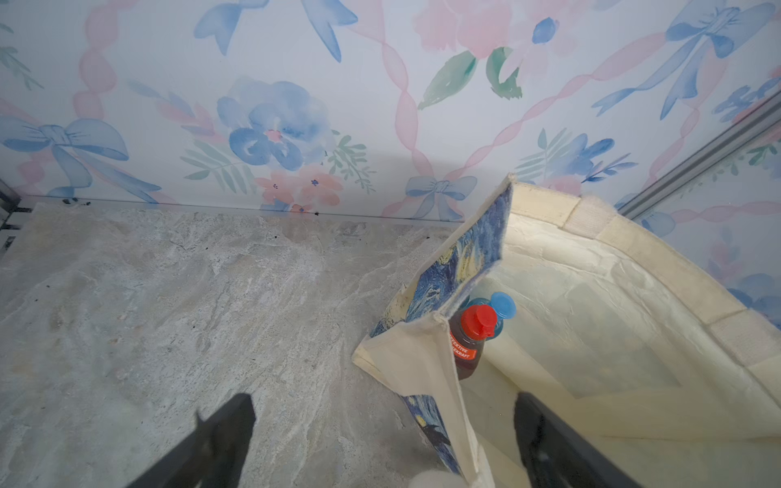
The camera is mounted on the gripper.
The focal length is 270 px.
Q1. Advancing 20 cm: do the gripper fingertips stop short of the dark red-capped dish soap bottle at (473, 322)? (yes/no)
A1. no

Q2. Going from the dark red-capped dish soap bottle at (473, 322) to the blue bottle at (502, 303), what are the camera-frame left/right, up/down and forward/back distances? Give it in cm.
A2. right: 5.2 cm; up: 0.7 cm; forward: 5.4 cm

